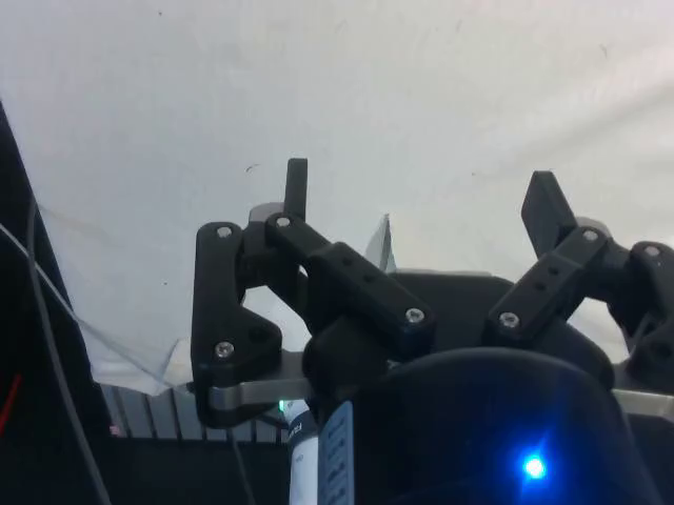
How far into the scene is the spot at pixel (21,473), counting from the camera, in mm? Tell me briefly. In camera coordinates, the spot at pixel (21,473) has a depth of 1107 mm.
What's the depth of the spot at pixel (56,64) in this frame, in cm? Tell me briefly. The spot at pixel (56,64) lies at roughly 57.5 cm from the camera.
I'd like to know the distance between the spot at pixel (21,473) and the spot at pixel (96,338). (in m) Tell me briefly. distance from the spot at pixel (21,473) to the spot at pixel (96,338) is roughly 0.415 m
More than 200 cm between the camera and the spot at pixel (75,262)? no
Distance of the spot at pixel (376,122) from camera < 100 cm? yes
